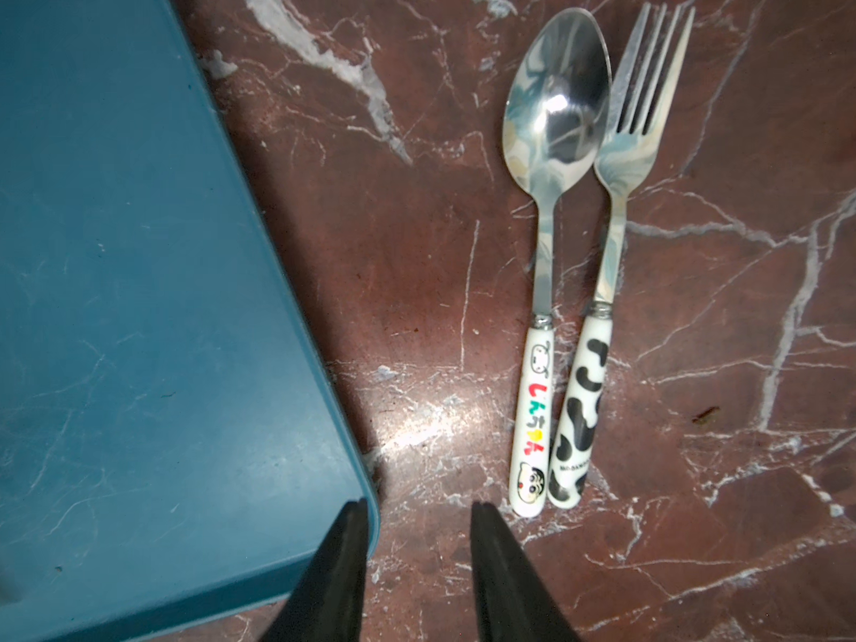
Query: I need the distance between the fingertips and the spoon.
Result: Approximately 12.8 centimeters.
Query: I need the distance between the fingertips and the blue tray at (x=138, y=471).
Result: Approximately 15.4 centimeters.
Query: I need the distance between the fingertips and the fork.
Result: Approximately 15.0 centimeters.
